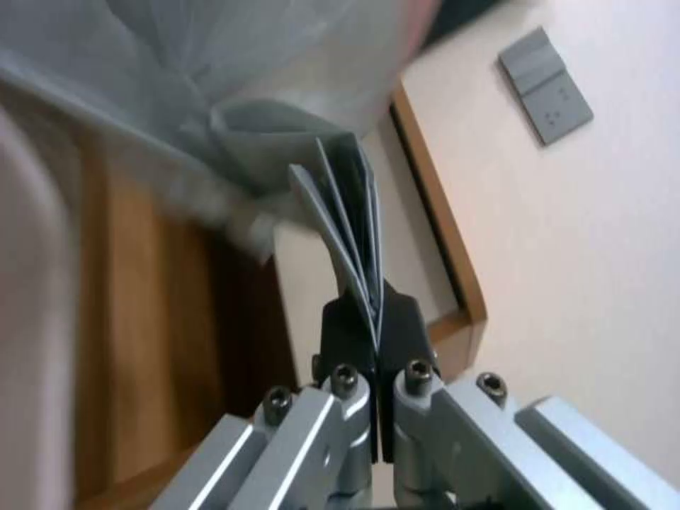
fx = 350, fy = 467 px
> Answer this for the image: the spot at (x=159, y=350) closer to the camera than the spot at (x=411, y=197)?
no
> Checking: how far is the spot at (x=37, y=209) from my camera right now, in cm?
43.9 centimetres
> At which pixel can you see the garbage bag, and how far away, in cm?
(x=340, y=205), 12.2 centimetres
